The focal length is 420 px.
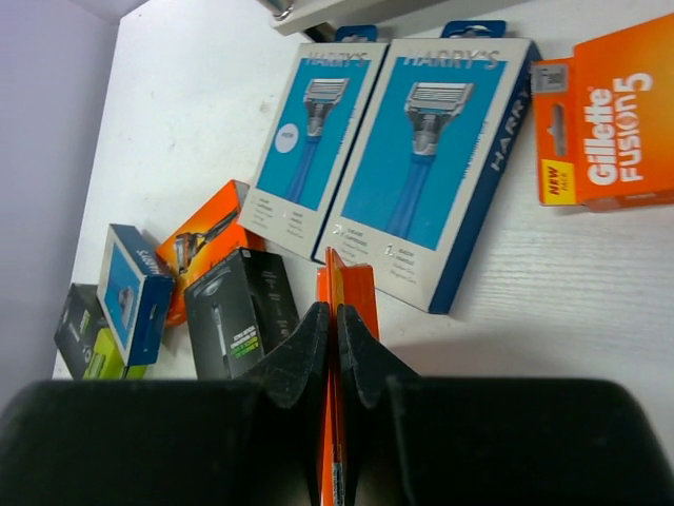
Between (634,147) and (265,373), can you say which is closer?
(265,373)

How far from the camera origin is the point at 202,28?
23.41 inches

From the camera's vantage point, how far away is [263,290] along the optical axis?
37.5cm

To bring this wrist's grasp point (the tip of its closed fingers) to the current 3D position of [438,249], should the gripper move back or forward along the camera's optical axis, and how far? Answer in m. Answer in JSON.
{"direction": "forward", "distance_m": 0.130}

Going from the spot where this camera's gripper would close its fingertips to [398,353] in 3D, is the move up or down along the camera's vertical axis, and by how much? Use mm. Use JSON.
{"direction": "down", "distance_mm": 61}

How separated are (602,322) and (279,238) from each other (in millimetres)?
252

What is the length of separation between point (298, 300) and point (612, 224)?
0.259m

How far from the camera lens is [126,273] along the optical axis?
1.646ft

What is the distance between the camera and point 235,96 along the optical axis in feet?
1.696

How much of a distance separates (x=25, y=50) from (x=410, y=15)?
0.725 meters

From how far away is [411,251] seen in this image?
0.959 feet

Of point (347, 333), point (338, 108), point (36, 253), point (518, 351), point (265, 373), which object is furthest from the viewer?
point (36, 253)

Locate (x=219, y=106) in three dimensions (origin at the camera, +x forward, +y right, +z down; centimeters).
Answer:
(53.6, -14.9, -18.7)

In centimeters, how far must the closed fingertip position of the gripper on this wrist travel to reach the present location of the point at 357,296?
2.9

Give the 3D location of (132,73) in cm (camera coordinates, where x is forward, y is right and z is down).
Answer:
(73.0, -36.0, -31.6)

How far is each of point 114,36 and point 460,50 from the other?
0.819 metres

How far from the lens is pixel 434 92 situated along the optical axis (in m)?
0.299

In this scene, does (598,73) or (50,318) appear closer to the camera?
(598,73)

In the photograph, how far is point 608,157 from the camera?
0.761 feet

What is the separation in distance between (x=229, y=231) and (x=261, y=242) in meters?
0.039

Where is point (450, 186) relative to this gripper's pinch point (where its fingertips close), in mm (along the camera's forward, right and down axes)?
(132, 81, -63)

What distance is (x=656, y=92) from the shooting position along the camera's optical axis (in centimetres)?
22.4

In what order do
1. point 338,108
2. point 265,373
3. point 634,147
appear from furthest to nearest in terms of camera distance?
point 338,108, point 634,147, point 265,373

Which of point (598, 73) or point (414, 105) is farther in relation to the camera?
point (414, 105)

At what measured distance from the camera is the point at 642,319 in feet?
0.758

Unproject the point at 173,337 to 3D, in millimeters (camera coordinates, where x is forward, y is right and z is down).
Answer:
(519, -203, 108)

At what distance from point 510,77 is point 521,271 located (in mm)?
126
